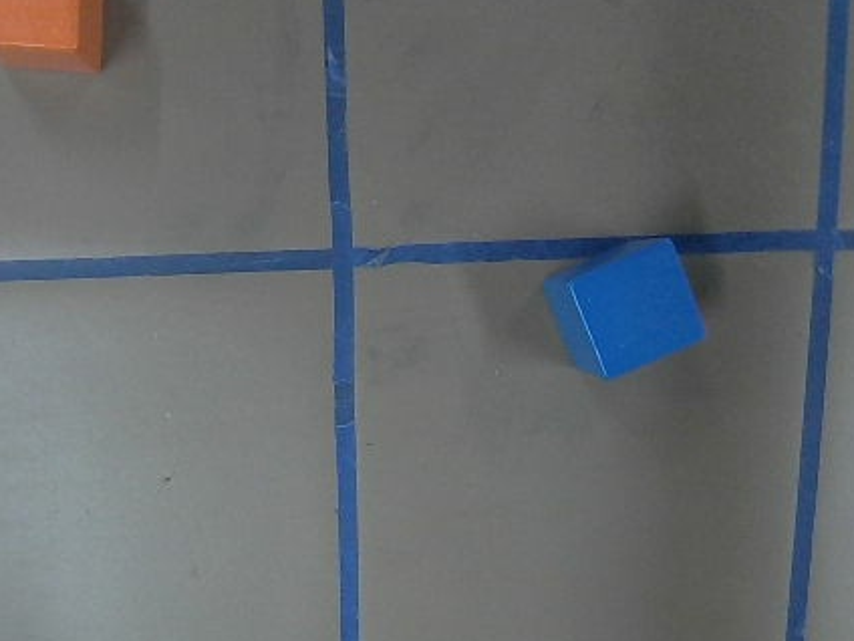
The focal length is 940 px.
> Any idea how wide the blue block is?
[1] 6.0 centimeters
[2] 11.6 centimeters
[1]
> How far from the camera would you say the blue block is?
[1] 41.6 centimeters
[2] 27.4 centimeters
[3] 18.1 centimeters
[1]
